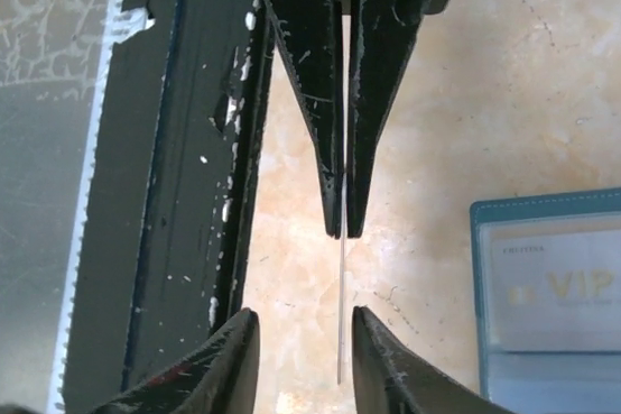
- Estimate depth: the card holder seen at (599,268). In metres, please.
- 0.219 m
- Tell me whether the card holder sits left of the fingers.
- No
